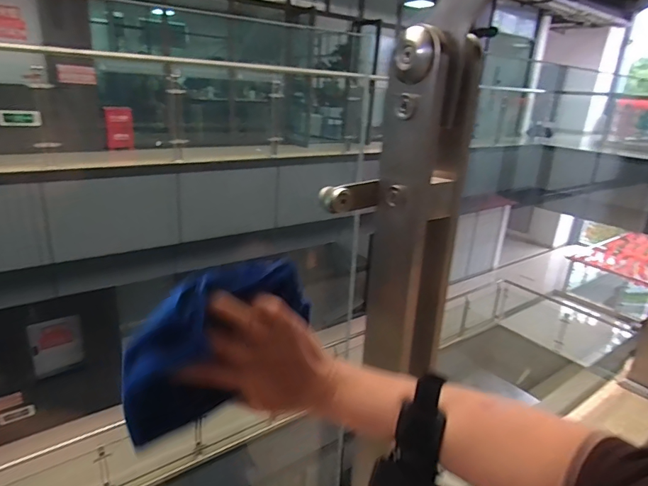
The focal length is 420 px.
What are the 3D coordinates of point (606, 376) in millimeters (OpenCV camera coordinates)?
(896, 424, 1397)

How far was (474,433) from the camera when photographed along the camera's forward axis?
336 mm

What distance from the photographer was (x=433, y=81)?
1.227 feet

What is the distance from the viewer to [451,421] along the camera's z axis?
1.126 feet

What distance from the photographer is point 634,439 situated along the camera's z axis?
48.55 inches

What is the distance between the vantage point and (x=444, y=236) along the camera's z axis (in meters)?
0.454

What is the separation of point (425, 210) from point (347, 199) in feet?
0.250

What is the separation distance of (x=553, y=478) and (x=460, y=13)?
376 millimetres

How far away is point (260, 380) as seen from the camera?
366 millimetres

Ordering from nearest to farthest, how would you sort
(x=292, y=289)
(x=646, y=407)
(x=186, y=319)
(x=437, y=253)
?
(x=186, y=319)
(x=292, y=289)
(x=437, y=253)
(x=646, y=407)

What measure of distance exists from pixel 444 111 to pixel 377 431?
292 mm

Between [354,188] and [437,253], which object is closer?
[354,188]

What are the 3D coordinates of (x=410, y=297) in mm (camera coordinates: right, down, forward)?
(90, 57, 452)

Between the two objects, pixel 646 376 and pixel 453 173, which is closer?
pixel 453 173

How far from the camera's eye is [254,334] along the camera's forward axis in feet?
1.177

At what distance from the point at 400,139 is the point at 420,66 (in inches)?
2.65

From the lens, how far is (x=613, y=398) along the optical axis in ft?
4.419

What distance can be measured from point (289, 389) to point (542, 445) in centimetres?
19.9

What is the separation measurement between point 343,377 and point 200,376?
124mm

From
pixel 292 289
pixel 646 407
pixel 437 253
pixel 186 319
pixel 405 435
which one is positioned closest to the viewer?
pixel 186 319

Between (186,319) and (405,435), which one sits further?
(405,435)

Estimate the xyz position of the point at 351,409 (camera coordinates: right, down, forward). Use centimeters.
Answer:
(2.3, 14.5, 37.2)

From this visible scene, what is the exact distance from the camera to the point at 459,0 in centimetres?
36.5
